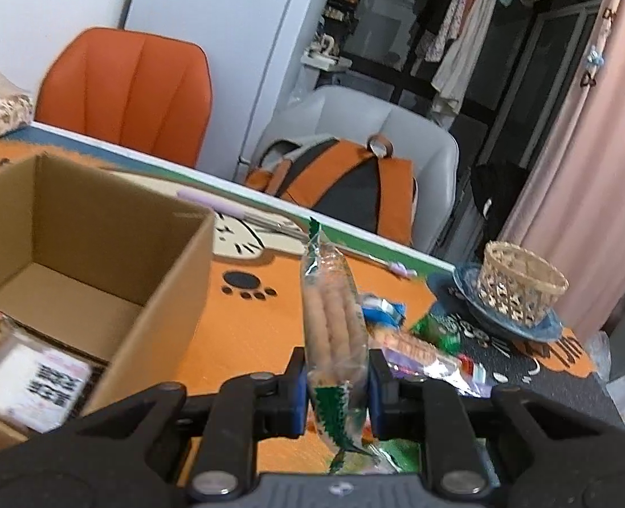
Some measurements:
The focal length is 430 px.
From point (182,113), how far is point (21,195), in centimeters? Roughly is fine. About 84 centimeters.
Point (389,405) is how far from the camera, in centimeters? Roughly is fine. 10 centimeters.
From the viewpoint of this shot, is point (182,113) under 170 centimeters away? Write 1 for yes and 0 for no. 1
what is distance between point (111,229) and point (291,177)
Use centimeters. Roughly is fine. About 59 centimeters apart.
